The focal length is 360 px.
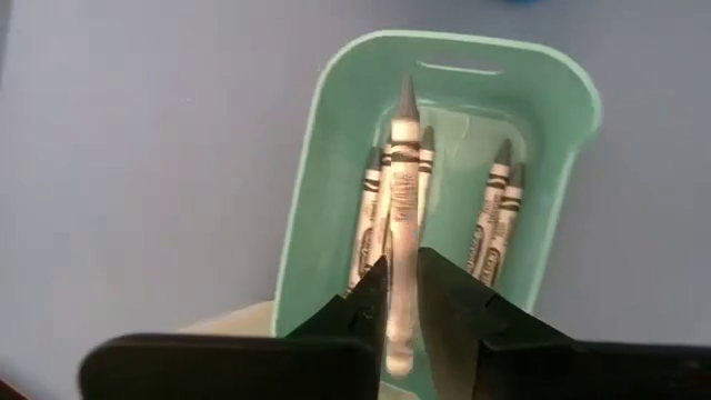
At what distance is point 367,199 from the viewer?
19.0 centimetres

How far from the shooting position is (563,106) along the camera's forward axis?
134 mm

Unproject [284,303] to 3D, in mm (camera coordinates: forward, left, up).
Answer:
(157, 32, -44)

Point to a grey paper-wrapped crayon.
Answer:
(400,200)

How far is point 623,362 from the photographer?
34mm

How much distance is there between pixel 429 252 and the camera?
4.01 inches

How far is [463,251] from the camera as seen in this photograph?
0.598ft

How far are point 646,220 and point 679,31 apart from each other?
85mm

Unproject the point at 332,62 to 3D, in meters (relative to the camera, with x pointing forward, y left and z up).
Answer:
(0.141, 0.010, 0.055)

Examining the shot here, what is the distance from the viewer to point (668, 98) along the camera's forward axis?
16.1cm

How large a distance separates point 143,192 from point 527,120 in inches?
9.63

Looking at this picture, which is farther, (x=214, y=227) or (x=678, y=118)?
(x=214, y=227)

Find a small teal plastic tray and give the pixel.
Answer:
(334,167)

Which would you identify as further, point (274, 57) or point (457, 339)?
point (274, 57)

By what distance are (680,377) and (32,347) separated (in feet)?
1.314

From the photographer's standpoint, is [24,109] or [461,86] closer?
[461,86]

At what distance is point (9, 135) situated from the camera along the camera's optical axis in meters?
0.287

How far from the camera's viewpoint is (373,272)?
0.086 metres

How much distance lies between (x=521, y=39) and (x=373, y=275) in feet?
0.512
